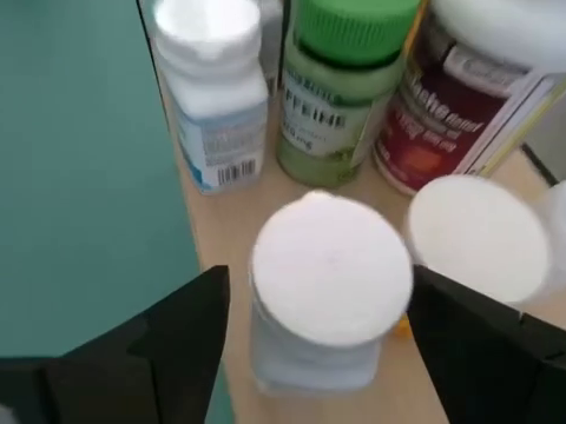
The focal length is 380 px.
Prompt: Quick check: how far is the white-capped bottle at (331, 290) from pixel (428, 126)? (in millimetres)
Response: 110 mm

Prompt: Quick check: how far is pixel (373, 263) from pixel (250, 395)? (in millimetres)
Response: 96 mm

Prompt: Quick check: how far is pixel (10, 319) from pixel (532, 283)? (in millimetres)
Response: 347 mm

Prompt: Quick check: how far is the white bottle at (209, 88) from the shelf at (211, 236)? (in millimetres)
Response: 71 mm

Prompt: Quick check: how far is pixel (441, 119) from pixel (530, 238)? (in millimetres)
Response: 60 mm

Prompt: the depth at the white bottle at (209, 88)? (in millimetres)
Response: 143 mm

